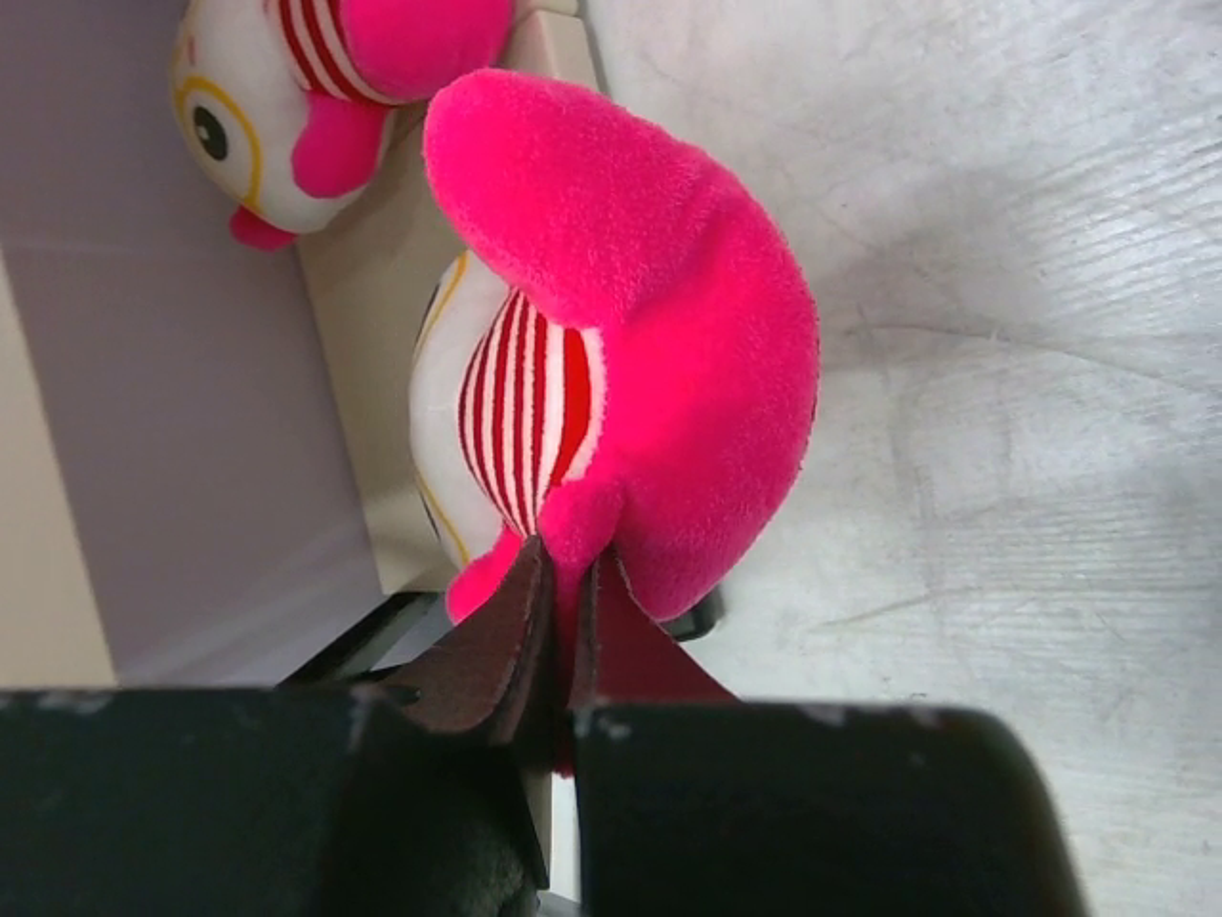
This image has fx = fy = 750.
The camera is 0.243 m above the table.
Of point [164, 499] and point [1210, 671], point [1210, 671] is lower.
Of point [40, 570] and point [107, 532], point [107, 532] is lower.
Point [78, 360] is 0.151 m above the table.
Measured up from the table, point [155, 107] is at 0.085 m.
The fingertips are 0.145 m off the table.
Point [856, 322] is 0.000 m above the table.
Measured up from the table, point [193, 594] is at 0.128 m.
